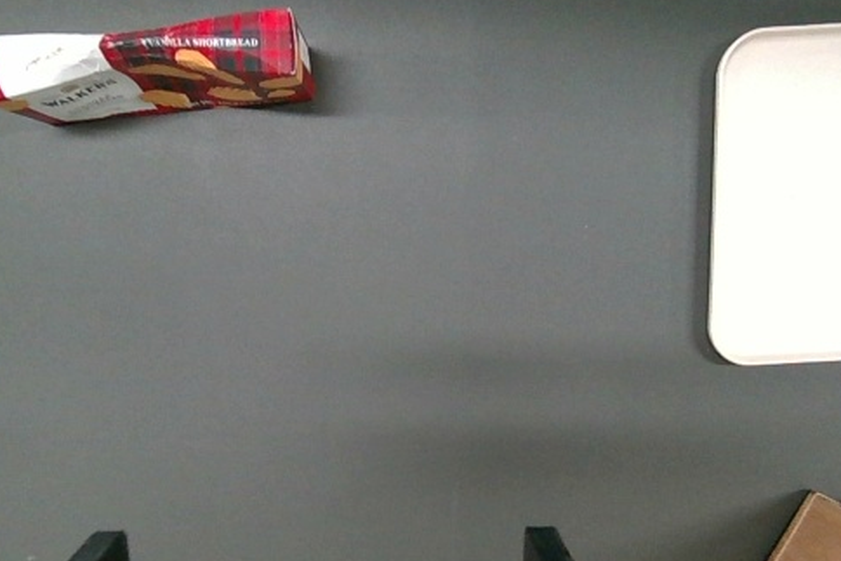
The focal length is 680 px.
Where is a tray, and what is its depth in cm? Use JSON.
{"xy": [827, 190], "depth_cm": 54.0}
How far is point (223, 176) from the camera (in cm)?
54.5
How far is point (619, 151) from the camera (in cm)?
53.8
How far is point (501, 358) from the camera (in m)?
0.569
